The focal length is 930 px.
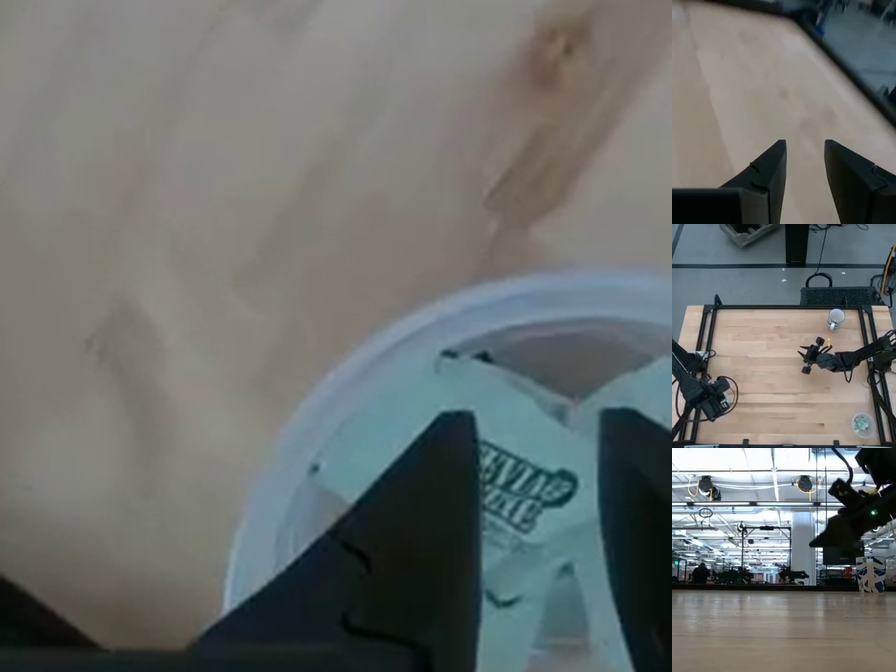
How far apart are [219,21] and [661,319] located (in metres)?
0.098

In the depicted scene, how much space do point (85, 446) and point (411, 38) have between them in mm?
105

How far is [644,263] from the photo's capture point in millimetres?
167

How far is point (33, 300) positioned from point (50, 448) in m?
0.031

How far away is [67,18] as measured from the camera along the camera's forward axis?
17.7cm

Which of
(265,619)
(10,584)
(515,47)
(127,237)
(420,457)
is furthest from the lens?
(10,584)

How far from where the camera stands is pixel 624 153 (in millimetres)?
163

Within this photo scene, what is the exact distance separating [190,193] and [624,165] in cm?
8.2

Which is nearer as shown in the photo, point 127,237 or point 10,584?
point 127,237

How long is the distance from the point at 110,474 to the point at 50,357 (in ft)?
0.088

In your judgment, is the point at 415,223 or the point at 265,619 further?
the point at 415,223

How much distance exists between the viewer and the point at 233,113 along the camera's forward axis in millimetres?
175

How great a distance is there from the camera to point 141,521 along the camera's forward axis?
0.655 ft

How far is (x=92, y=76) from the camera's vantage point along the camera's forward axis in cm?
17.9

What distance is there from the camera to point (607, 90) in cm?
16.1

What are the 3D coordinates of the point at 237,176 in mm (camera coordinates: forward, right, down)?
(178, -18, -30)

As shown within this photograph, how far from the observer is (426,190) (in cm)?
17.2

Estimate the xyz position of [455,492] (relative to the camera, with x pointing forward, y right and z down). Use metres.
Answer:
(0.084, 0.011, 0.014)

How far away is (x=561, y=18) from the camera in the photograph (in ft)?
0.524

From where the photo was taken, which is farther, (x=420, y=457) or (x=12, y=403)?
(x=12, y=403)

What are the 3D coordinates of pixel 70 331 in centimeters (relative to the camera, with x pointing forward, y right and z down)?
(19.2, -5.2, -0.1)

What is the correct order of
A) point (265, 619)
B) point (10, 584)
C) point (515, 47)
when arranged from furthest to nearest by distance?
point (10, 584) → point (515, 47) → point (265, 619)

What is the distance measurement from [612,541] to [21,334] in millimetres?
135
